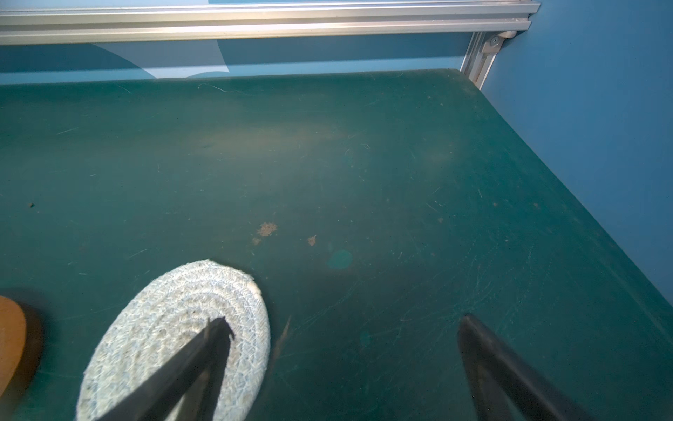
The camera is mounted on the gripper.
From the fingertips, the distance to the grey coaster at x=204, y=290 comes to 118mm.
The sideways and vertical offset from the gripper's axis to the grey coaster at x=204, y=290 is 93mm to the left and 43mm down.
